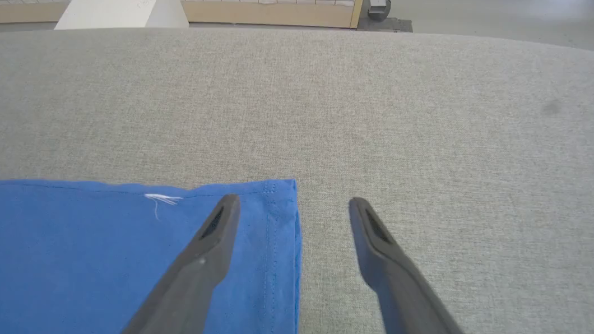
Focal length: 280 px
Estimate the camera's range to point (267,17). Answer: 76.7 centimeters
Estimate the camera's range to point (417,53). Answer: 26.0 centimeters
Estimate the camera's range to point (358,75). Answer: 24.1 centimeters
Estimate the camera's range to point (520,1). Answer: 82.3 centimeters
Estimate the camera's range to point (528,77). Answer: 24.9 centimeters
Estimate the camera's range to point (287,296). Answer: 15.3 centimeters
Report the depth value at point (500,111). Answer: 22.6 centimeters
